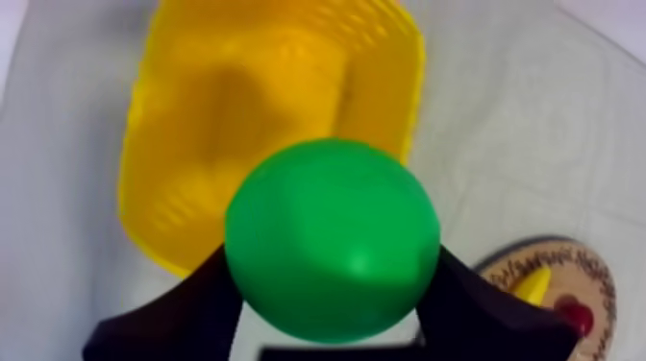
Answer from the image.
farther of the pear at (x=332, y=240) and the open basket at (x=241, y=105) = the open basket
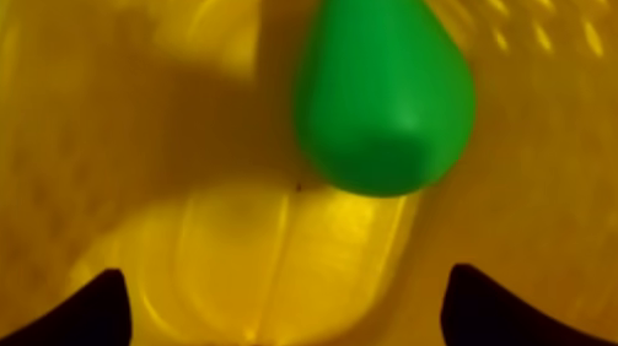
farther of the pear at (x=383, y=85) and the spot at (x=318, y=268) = the spot at (x=318, y=268)
